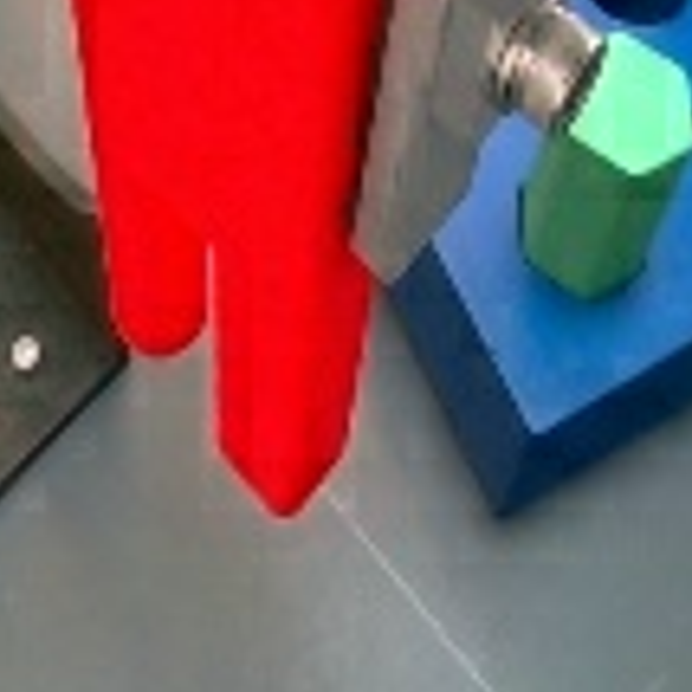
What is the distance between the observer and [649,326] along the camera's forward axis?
0.340 meters

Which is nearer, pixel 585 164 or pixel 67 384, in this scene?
pixel 585 164

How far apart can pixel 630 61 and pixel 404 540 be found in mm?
137

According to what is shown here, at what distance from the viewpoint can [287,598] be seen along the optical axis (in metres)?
0.345

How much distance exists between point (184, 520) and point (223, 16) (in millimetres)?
244

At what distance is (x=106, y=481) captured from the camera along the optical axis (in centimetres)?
35.3

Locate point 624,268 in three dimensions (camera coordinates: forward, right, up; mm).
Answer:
(336, 86, 19)

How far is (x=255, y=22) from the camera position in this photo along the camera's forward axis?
0.388 feet

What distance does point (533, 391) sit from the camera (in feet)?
1.072

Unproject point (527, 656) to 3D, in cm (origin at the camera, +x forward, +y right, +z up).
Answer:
(34.7, 5.7, -7.5)

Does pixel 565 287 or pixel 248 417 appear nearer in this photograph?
pixel 248 417

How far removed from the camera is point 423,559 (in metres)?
0.355

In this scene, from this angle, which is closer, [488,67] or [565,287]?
[488,67]

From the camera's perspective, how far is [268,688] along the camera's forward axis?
1.090ft

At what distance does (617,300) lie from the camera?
0.342 meters

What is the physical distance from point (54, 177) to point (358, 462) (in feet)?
0.425

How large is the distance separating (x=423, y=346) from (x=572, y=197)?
0.259ft

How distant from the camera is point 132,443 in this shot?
0.360m

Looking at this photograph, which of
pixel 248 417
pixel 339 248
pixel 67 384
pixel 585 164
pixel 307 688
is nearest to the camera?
pixel 339 248

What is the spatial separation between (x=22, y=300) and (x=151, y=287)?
19.5cm

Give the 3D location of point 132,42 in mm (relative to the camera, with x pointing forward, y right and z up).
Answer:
(140, -30, 32)

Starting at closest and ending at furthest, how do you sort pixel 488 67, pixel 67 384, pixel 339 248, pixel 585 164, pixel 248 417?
1. pixel 488 67
2. pixel 339 248
3. pixel 248 417
4. pixel 585 164
5. pixel 67 384

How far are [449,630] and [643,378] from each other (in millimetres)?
87
